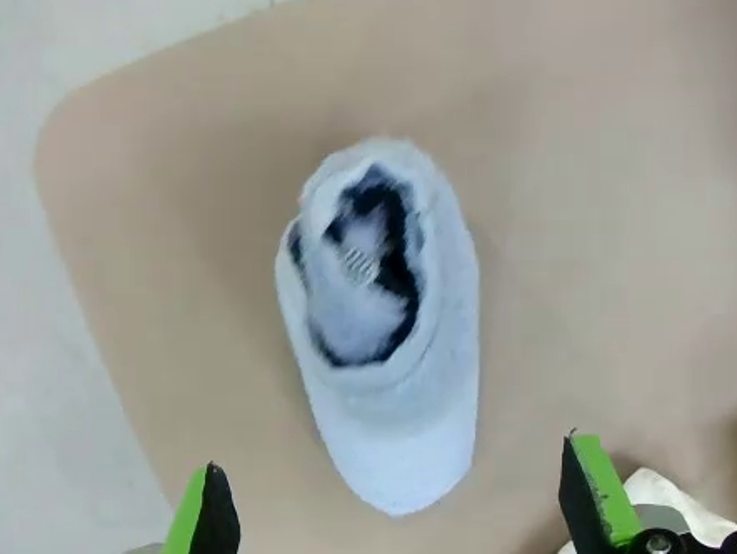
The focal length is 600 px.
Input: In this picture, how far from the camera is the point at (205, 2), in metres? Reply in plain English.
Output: Depth: 1.083 m.
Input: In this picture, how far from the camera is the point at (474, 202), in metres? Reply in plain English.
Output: Depth: 0.299 m.
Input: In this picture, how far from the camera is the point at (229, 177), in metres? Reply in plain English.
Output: Depth: 0.301 m.
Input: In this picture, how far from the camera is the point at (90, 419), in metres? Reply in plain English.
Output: Depth: 1.354 m.
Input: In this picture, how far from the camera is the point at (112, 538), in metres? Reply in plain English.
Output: Depth: 1.460 m.
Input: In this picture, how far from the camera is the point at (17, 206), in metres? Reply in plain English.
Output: Depth: 1.215 m.
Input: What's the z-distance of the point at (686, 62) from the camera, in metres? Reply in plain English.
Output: The depth is 0.272 m.
